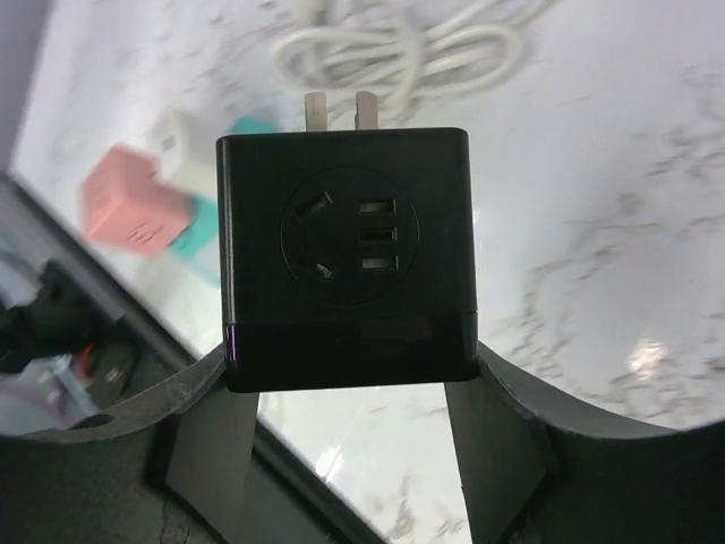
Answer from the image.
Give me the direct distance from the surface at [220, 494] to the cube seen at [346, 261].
Estimated: 0.060 metres.
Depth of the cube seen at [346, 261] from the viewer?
Approximately 0.102 metres.
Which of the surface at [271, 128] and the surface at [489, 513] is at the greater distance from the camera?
The farther one is the surface at [271, 128].
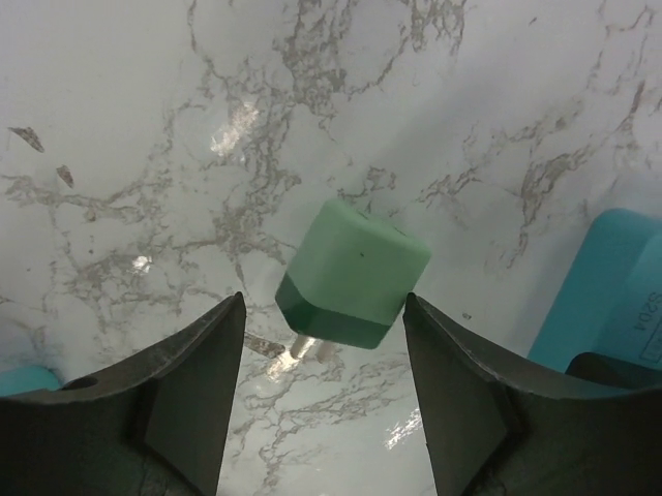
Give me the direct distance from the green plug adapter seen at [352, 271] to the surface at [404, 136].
Estimated: 0.057 metres.
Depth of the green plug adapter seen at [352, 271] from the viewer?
Approximately 0.139 metres.
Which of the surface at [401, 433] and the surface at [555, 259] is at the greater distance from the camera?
The farther one is the surface at [401, 433].
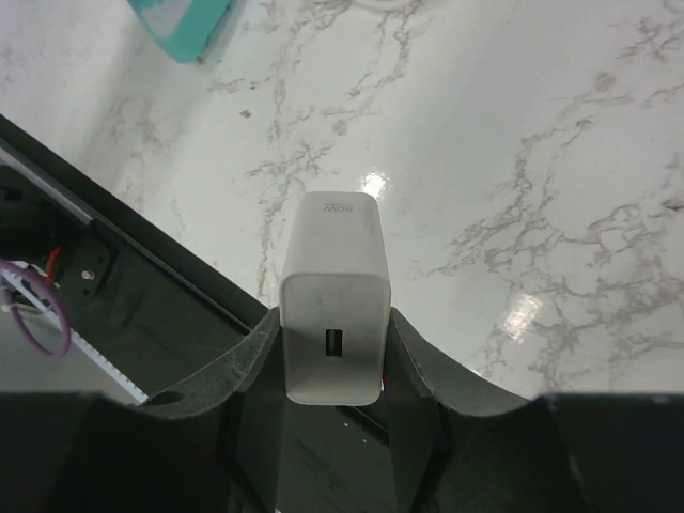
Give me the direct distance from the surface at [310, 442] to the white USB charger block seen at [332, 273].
Estimated: 0.293 metres.
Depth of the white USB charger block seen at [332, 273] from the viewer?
Approximately 0.117 metres.
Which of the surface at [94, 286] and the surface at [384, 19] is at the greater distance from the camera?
The farther one is the surface at [94, 286].
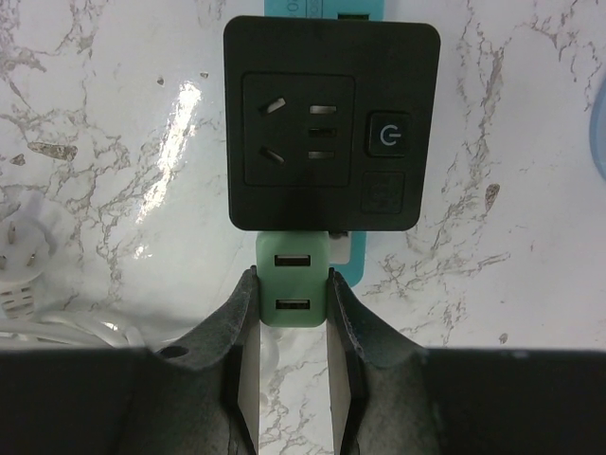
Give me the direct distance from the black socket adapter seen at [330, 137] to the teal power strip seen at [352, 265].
Estimated: 0.087 metres.
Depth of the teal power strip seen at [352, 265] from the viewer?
Approximately 0.178 metres.
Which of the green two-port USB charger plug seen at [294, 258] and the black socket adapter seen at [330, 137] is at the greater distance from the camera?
The farther one is the green two-port USB charger plug.
